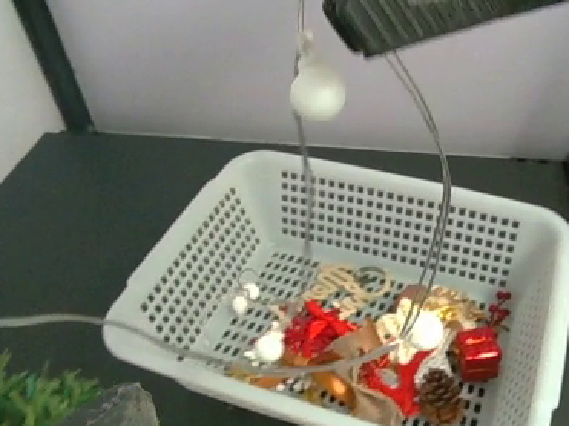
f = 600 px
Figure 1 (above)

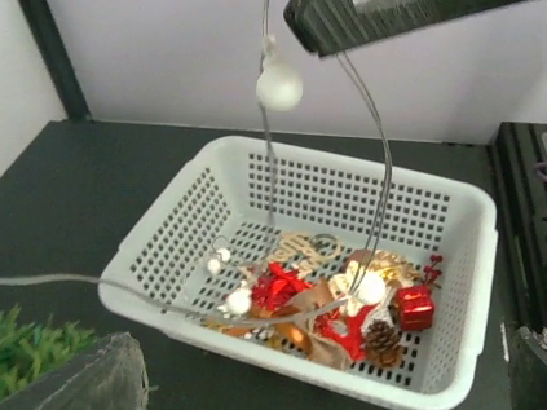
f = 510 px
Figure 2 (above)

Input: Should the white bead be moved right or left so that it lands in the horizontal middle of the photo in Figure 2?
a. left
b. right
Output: a.
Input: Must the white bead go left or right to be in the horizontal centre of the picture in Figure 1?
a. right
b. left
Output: b.
